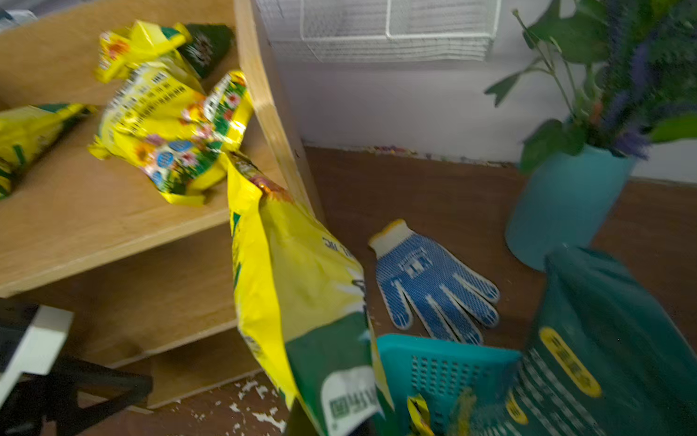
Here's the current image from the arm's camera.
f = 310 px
[INFO] pixel [188, 31] camera distance: 10.5 inches
[INFO] camera range to pixel [434, 163]: 25.2 inches
[INFO] line length pixel [188, 31] to pixel [53, 323]: 9.5 inches
[INFO] depth of pixel [53, 323]: 7.7 inches
[INFO] camera range to pixel [448, 126]: 24.3 inches
[INFO] distance from camera to pixel [621, 359]: 6.1 inches
[INFO] camera range to pixel [130, 176]: 9.6 inches
[INFO] pixel [471, 187] depth (from camera): 23.5 inches
